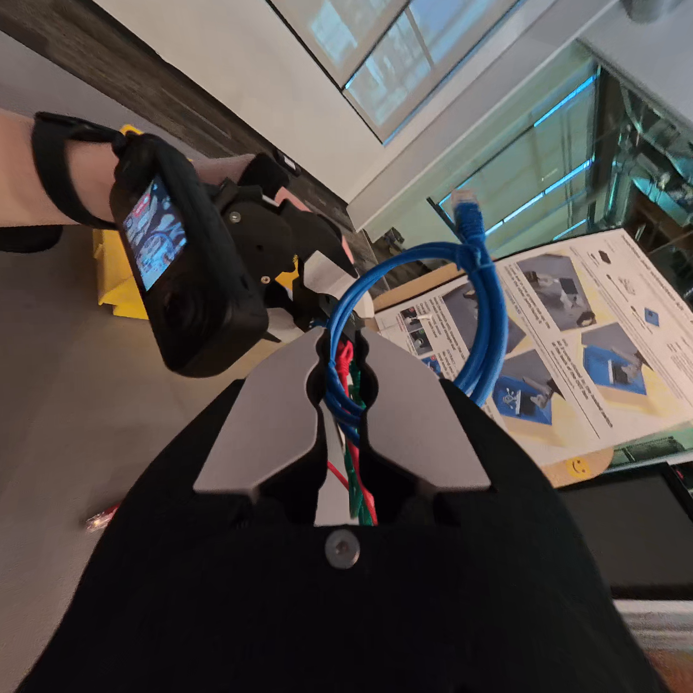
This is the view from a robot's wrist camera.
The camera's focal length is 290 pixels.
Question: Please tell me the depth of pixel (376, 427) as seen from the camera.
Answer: 0.08 m.

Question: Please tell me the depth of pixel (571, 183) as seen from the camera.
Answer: 4.66 m.

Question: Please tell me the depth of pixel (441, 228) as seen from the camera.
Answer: 4.58 m.

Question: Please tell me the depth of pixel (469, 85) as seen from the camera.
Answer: 2.78 m.

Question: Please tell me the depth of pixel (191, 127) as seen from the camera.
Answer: 1.93 m.

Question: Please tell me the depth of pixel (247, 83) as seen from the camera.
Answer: 2.28 m.

